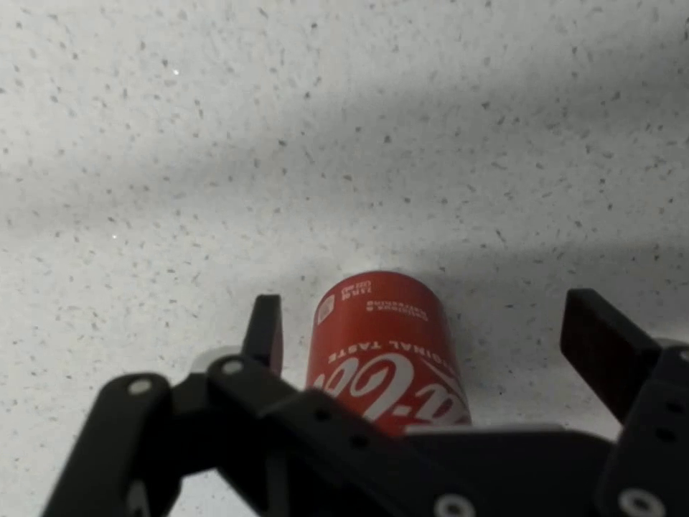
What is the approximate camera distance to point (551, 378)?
0.25 metres

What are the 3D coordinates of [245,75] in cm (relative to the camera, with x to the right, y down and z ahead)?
(-3.5, -6.5, 18.3)

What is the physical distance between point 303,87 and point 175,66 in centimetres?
4.6

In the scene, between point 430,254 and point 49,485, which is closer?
point 430,254

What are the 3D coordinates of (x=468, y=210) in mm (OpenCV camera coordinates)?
(48, -19, 206)

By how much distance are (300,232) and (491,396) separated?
0.403 feet

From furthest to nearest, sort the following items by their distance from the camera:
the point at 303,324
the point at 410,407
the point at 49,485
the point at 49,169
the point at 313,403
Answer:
the point at 49,485 > the point at 303,324 > the point at 49,169 > the point at 410,407 > the point at 313,403

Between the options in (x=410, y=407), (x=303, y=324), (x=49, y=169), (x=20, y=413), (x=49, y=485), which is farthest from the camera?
(x=49, y=485)

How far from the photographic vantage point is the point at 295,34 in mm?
176

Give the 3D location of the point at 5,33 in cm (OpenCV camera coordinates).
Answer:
(-11.9, -7.9, 17.8)

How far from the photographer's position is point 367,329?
0.608 feet

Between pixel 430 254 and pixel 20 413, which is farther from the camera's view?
pixel 20 413

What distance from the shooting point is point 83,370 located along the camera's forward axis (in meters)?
0.25

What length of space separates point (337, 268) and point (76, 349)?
13.4 cm

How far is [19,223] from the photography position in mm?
214

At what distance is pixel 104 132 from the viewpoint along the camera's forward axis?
0.636 feet

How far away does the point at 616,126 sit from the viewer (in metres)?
0.19

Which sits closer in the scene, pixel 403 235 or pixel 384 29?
pixel 384 29

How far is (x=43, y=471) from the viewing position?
28.9 centimetres

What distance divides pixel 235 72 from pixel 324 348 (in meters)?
0.10

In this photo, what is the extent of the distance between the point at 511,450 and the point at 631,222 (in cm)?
15.0

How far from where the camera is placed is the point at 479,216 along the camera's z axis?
0.679ft

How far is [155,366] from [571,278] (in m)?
0.19
